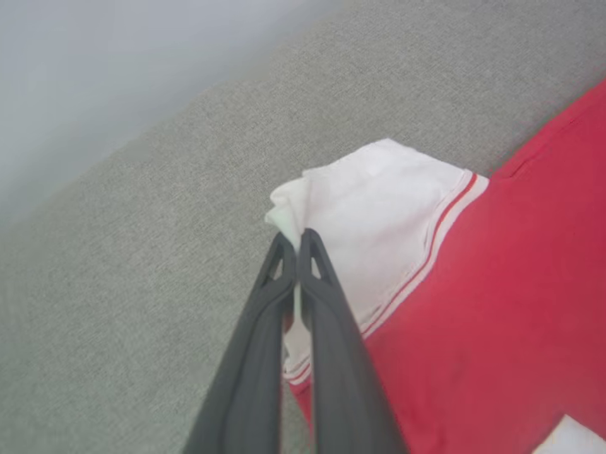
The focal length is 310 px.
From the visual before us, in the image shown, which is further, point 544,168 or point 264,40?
point 264,40

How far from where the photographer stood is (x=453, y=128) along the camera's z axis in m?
0.240

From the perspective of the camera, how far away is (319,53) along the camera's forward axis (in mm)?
288

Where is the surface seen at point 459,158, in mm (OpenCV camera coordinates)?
(121, -53, 231)

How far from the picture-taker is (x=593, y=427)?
16.6cm

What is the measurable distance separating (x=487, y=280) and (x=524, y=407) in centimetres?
7.6

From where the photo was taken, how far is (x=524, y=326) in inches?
7.40

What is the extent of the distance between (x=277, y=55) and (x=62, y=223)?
24.9cm

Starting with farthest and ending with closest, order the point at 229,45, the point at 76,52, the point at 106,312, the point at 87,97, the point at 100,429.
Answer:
the point at 229,45
the point at 87,97
the point at 76,52
the point at 106,312
the point at 100,429

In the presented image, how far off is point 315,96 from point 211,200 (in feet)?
0.424

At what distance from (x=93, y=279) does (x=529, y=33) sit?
0.434 metres

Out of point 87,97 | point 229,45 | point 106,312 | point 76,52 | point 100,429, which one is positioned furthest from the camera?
point 229,45

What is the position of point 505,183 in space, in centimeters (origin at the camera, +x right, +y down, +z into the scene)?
(14.9, -3.2, 21.9)

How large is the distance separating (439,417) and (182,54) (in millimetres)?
471

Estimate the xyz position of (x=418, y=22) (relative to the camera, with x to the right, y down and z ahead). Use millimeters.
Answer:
(113, -200, 286)

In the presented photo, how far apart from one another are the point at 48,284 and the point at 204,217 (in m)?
0.135

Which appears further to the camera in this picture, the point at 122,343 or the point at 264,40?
the point at 264,40

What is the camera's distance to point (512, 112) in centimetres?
23.9

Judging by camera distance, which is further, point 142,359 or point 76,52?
point 76,52

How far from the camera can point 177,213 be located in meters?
0.246

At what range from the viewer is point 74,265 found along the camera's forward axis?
244 millimetres

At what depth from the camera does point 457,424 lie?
6.96 inches

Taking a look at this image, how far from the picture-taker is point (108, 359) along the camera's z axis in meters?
0.214
